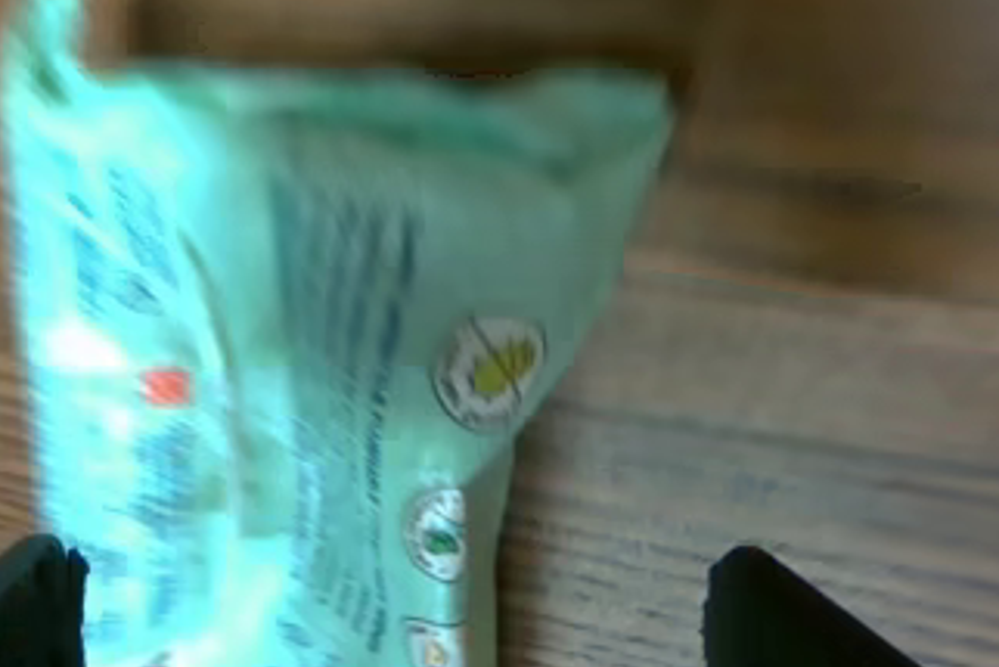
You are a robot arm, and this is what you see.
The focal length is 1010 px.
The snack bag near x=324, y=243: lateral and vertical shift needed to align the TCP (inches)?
0.4 in to the left and 1.0 in up.
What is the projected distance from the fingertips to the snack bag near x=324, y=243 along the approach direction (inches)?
0.8 in along the approach axis.
